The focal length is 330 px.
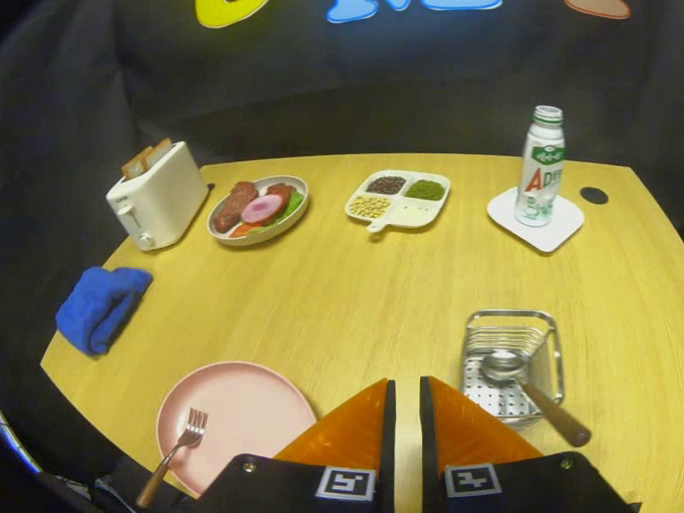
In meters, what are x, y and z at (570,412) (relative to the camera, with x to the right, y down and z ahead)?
(0.205, 0.175, 0.218)

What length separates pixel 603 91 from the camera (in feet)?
1.458

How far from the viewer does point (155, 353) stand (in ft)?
1.317

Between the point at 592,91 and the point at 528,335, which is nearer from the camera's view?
the point at 528,335

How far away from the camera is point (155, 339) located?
422mm

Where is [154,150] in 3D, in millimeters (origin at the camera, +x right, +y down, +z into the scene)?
(-406, -243, 572)

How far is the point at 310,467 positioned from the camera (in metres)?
0.070

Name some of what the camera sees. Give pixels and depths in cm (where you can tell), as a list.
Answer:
- white toaster (155, 196): 54.1 cm
- fork (173, 455)
- bottle (541, 167): 37.2 cm
- blue cloth (101, 308)
- pink plate (252, 410): 30.4 cm
- wire cutlery holder (481, 395)

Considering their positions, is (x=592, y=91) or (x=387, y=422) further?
(x=592, y=91)

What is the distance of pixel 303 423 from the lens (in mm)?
278

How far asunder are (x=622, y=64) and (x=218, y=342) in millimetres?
954

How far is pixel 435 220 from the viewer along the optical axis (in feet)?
1.644

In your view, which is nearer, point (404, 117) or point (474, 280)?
point (474, 280)

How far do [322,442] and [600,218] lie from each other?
56.5 cm

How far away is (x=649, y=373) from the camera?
209mm

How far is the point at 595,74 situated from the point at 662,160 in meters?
0.312

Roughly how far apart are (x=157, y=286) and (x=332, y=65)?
0.635 meters

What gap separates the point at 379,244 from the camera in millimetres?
485
